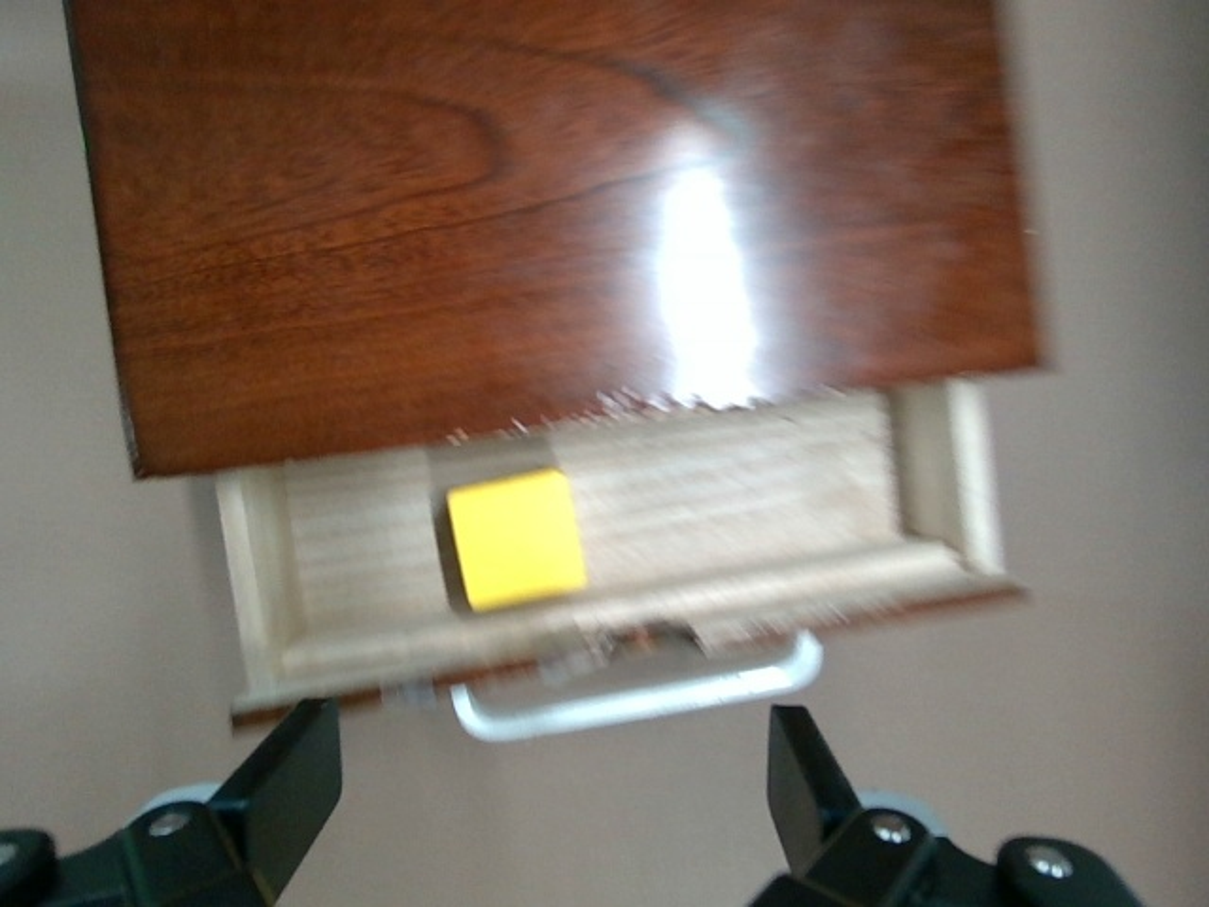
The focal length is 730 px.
Question: Which direction would be a mistaken instruction for sliding from the yellow block at (514, 524) over to the handle at (786, 671) in this image, right or left?
Answer: Left

Question: Which way would a fan aimed from the yellow block at (514, 524) at the handle at (786, 671) push the air, left or right as seen by the camera?
Answer: Right

